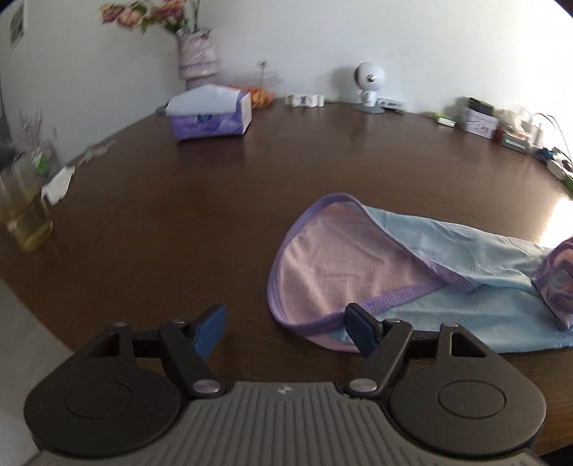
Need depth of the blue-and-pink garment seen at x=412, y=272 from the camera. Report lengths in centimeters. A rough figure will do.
20

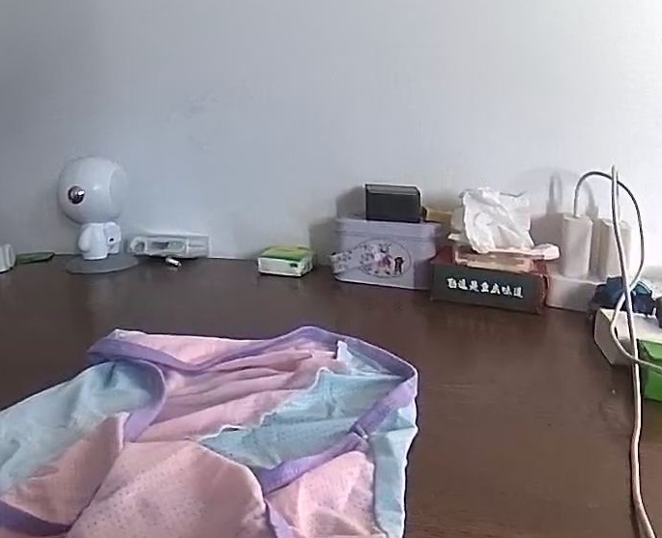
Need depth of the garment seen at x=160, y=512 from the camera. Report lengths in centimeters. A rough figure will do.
20

